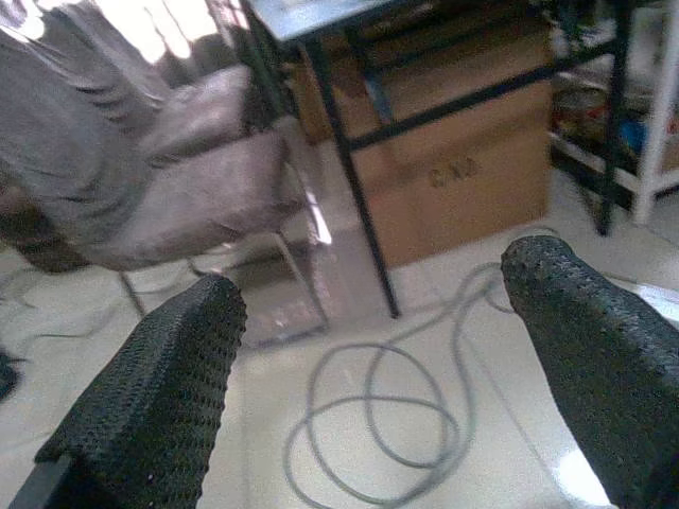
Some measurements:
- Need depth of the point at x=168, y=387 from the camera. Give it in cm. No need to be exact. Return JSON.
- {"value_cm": 7}
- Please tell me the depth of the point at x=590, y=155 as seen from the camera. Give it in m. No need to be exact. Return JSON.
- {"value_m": 1.10}
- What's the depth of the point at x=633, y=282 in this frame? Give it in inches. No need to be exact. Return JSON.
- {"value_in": 37}
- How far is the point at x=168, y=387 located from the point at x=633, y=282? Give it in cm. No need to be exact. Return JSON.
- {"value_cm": 109}
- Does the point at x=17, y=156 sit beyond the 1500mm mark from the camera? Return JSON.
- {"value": false}
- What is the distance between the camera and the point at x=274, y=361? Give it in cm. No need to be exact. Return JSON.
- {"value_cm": 106}
